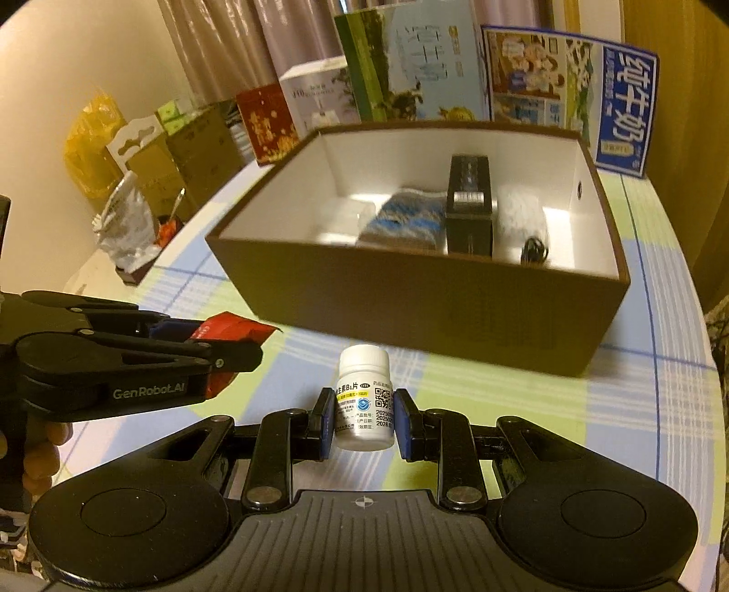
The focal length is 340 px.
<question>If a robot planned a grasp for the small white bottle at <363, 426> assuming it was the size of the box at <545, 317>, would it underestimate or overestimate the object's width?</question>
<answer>overestimate</answer>
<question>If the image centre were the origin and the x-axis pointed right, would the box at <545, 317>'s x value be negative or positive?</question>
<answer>positive</answer>
